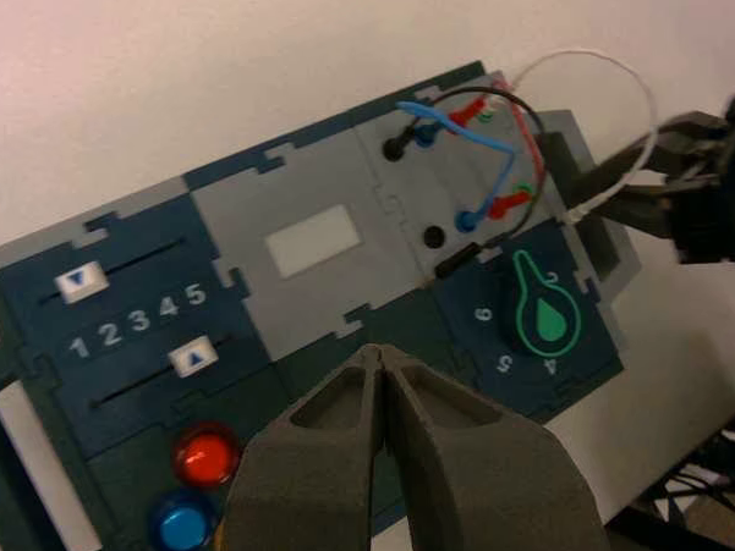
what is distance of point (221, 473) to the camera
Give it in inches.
10.1 in.

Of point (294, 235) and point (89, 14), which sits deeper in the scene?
Point (89, 14).

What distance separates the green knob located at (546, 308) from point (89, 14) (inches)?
13.8 in.

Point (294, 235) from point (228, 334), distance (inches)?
2.5 in.

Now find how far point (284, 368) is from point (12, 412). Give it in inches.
6.4 in.

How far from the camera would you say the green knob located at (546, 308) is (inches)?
12.1 in.

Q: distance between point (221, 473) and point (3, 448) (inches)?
4.0 in.

